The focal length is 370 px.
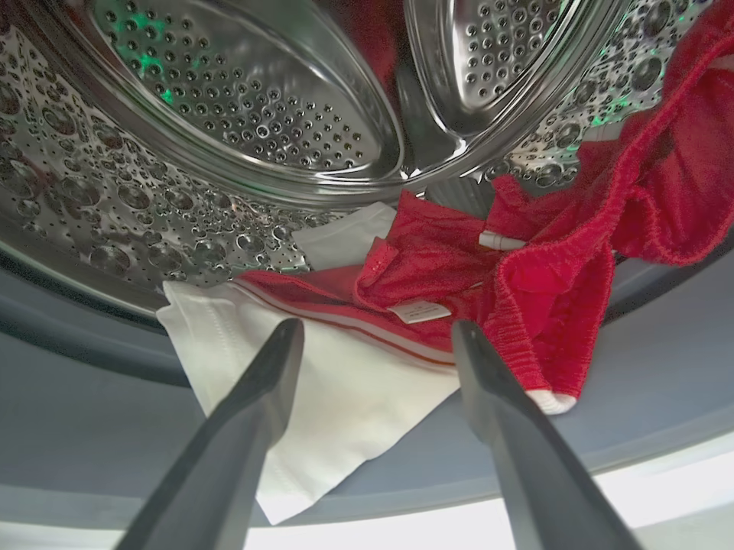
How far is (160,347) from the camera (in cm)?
18.3

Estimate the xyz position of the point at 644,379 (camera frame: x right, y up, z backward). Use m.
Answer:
(0.094, -0.035, -0.117)

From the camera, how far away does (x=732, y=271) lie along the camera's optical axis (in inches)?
4.11

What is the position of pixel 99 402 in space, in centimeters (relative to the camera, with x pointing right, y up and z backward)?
(-11.0, -5.2, -15.1)

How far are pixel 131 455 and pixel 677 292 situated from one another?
0.670 feet

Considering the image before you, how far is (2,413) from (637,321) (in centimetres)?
22.4

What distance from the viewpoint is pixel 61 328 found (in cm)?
16.3

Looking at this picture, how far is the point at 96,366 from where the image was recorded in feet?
0.531

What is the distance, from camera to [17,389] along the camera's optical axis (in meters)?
0.135

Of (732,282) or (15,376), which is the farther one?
(15,376)

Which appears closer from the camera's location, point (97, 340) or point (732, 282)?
point (732, 282)

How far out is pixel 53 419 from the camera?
0.135m

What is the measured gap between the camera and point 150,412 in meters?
0.157

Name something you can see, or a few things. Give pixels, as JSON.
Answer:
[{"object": "white cloth", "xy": [346, 406]}]

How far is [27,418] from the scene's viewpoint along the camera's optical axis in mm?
130
